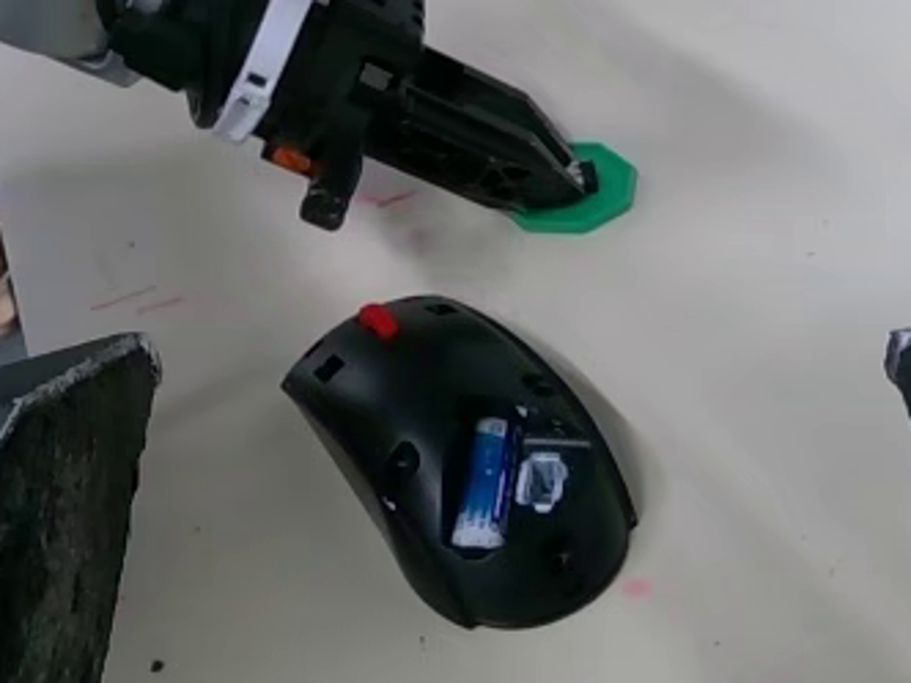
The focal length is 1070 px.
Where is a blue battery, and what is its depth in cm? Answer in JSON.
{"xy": [484, 481], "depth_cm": 25.7}
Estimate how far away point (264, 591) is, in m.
0.27
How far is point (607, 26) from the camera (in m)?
0.44
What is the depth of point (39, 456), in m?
0.07
